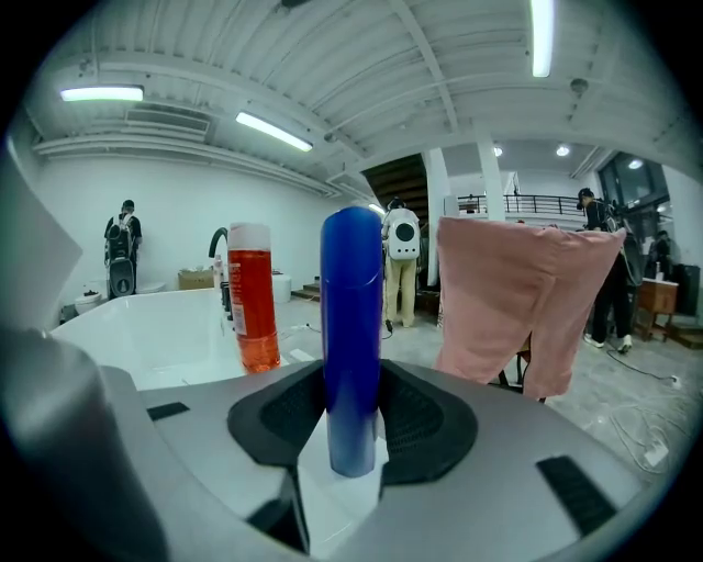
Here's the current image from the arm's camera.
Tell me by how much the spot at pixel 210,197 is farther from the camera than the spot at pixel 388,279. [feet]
1.1 feet

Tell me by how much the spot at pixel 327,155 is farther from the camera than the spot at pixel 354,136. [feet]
1.6 feet

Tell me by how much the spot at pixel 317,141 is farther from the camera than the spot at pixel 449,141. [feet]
1.6 feet

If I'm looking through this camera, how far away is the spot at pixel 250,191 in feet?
8.9 feet

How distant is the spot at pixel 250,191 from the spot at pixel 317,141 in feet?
5.2 feet

